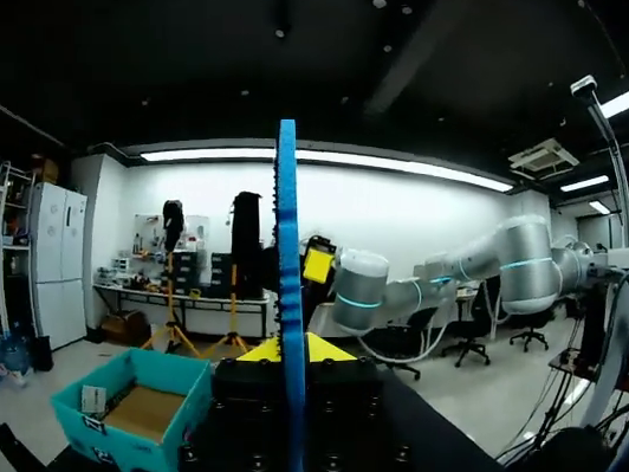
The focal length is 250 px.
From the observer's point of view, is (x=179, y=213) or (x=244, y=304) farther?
(x=244, y=304)

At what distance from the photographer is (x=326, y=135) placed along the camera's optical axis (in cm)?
304.7

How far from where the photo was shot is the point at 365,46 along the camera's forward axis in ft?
6.491

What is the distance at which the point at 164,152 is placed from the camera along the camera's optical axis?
2.637m

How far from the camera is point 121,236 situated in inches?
113.64

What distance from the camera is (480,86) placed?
223.9 cm

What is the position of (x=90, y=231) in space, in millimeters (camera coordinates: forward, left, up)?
(2224, 2834, 74)

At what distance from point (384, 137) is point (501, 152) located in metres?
2.580

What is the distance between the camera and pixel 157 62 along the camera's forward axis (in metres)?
1.899

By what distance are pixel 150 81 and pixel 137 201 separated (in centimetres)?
177.0

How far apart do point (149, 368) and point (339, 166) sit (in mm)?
3356

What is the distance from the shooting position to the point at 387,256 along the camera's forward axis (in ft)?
11.207

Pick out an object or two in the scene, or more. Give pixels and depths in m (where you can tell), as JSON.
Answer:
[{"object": "insole", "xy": [290, 305], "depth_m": 0.074}, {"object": "teal shoebox", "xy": [99, 434]}]

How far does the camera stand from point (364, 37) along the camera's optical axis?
72.20 inches

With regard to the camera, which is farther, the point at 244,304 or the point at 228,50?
the point at 244,304

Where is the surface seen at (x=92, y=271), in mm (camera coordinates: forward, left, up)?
(2211, 2792, -444)

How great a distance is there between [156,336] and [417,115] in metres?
4.535

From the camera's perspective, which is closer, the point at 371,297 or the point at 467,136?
the point at 371,297
